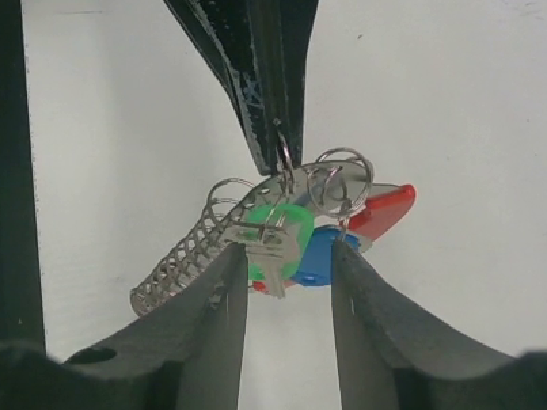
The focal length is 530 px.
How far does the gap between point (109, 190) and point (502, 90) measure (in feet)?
1.134

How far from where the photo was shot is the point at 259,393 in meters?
0.316

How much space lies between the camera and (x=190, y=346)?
0.080 m

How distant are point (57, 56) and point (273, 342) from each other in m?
0.262

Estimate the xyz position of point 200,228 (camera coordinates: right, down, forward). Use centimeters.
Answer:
(-2.8, 0.9, 20.4)

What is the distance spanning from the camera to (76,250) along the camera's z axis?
13.19 inches

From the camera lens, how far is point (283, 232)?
0.549ft

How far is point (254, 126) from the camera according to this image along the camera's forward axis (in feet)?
0.494

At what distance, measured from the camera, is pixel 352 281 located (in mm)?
112

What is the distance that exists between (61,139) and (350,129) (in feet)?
0.696

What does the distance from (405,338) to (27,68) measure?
15.09 inches

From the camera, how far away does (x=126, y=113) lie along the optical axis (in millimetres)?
385

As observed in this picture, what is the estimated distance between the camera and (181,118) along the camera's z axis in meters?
0.391

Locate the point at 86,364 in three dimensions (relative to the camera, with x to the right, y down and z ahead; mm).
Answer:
(-24, 21, 70)

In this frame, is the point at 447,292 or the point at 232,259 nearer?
the point at 232,259

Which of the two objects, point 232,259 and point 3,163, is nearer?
point 232,259

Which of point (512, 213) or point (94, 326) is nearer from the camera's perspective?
point (94, 326)

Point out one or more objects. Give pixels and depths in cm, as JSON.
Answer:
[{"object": "green plastic-headed key", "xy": [300, 223], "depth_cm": 16.9}]
